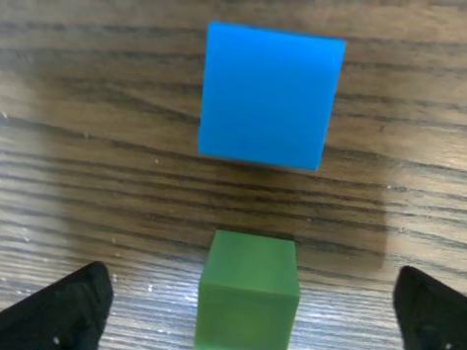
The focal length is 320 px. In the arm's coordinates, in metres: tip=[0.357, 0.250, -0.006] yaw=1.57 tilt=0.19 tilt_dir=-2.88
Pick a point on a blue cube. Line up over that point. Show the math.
Blue cube: pixel (272, 94)
Spot straight below the gripper: (251, 280)
Error right in the picture ≈ 0.004 m
Error up in the picture ≈ 0.056 m
Picture right, in the arm's axes = (cos(yaw), sin(yaw)) = (cos(1.57), sin(1.57)) = (0.001, 1.000)
Picture up, in the arm's axes = (-sin(yaw), cos(yaw)) = (-1.000, 0.001)
Move = error right × picture right + error up × picture up = 0.004 × (0.001, 1.000) + 0.056 × (-1.000, 0.001) = (-0.056, 0.004) m
New position = tip + move = (0.357, 0.250) + (-0.056, 0.004) = (0.301, 0.254) m
Distance to move = √((-0.056)² + 0.004²) = 0.056 m
Lined up to begin with (within 0.02 m)? 0.056 ≥ 0.02, so no
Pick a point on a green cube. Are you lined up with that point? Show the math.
Green cube: pixel (247, 296)
Spot straight below the gripper: (251, 280)
Error right in the picture ≈ -0.001 m
Error up in the picture ≈ 0.006 m, after correcting for the viewing angle (in raw pixels, the point is below the landing spot)
Picture right, in the arm's axes = (cos(yaw), sin(yaw)) = (cos(1.57), sin(1.57)) = (0.001, 1.000)
Picture up, in the arm's axes = (-sin(yaw), cos(yaw)) = (-1.000, 0.001)
Move = error right × picture right + error up × picture up = -0.001 × (0.001, 1.000) + 0.006 × (-1.000, 0.001) = (-0.006, -0.001) m
New position = tip + move = (0.357, 0.250) + (-0.006, -0.001) = (0.351, 0.249) m
Distance to move = √((-0.006)² + (-0.001)²) = 0.006 m
Lined up (within 0.02 m)? 0.006 < 0.02, so yes
